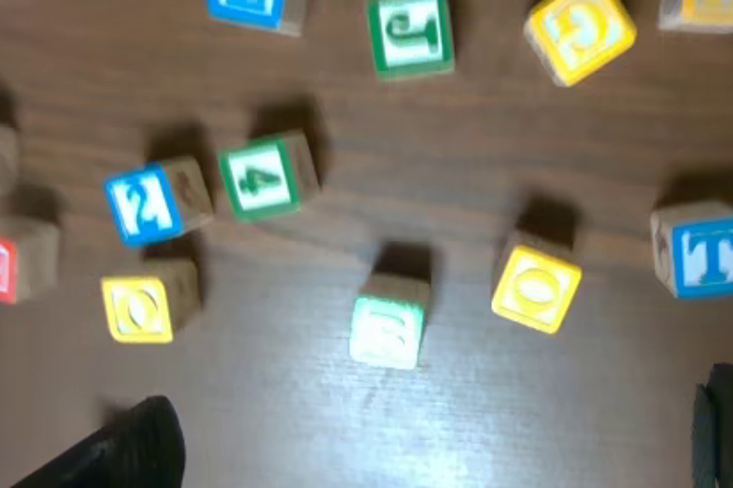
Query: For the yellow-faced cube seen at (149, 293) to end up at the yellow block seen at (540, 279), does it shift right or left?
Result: right
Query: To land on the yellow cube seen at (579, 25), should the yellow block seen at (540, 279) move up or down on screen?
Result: up
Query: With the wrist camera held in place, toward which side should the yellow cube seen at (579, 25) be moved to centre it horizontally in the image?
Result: left
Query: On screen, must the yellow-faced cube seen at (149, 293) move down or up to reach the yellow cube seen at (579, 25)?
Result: up
